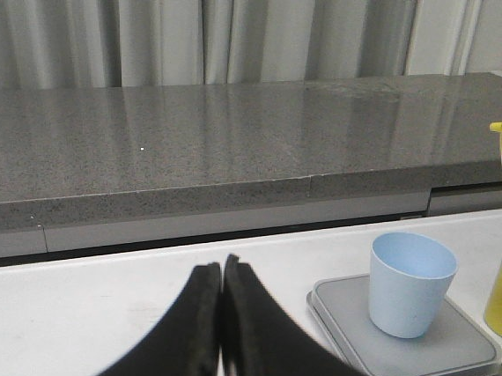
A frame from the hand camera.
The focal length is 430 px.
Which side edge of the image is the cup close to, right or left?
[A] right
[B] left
[A] right
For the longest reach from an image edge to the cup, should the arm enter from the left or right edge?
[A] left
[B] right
[A] left
